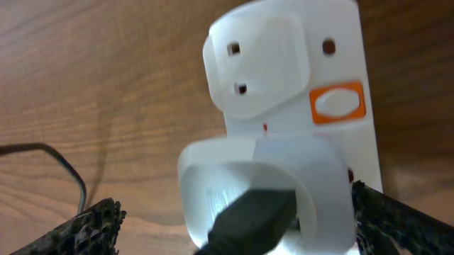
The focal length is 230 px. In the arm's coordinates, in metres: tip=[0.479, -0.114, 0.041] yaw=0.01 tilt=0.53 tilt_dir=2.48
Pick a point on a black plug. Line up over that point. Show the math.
Black plug: pixel (251, 224)
Spot straight below the gripper: (224, 210)
Offset right in the image ≈ 0.022 m
Offset up in the image ≈ 0.017 m, ignoring height (the point only appears below the landing spot because of the viewpoint)
Image right, in the arm's axes = (cos(yaw), sin(yaw)) = (cos(0.01), sin(0.01)) = (1.000, 0.010)
Image up, in the arm's axes = (-sin(yaw), cos(yaw)) = (-0.010, 1.000)
Move = offset right * image right + offset up * image up = 0.022 * (1.000, 0.010) + 0.017 * (-0.010, 1.000) = (0.022, 0.017) m
New position = tip + move = (0.479, -0.114) + (0.022, 0.017) = (0.501, -0.097) m
Distance to move = sqrt(0.022^2 + 0.017^2) = 0.028 m
Lined up to begin with (within 0.02 m)? 0.028 >= 0.02, so no
